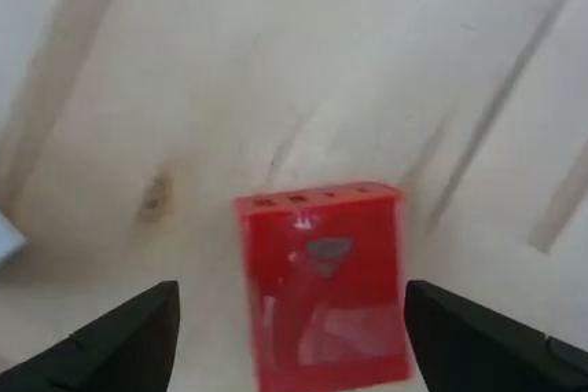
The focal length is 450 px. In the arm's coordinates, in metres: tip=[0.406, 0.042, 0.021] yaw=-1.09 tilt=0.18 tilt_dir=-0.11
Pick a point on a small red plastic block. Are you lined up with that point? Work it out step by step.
Small red plastic block: pixel (324, 290)
Spot straight below the gripper: (294, 291)
Gap right in the image ~ 0.008 m
Gap up in the image ~ -0.001 m
Image right, in the arm's axes = (cos(yaw), sin(yaw)) = (cos(-1.09), sin(-1.09)) = (0.462, -0.887)
Image up, in the arm's axes = (-sin(yaw), cos(yaw)) = (0.887, 0.462)
Move = gap right * image right + gap up * image up = 0.008 * (0.462, -0.887) + (-0.001) * (0.887, 0.462) = (0.003, -0.008) m
New position = tip + move = (0.406, 0.042) + (0.003, -0.008) = (0.409, 0.034) m
Length of the move = sqrt(0.003**2 + (-0.008)**2) = 0.009 m
Lined up (within 0.02 m)? 0.009 < 0.02, so yes
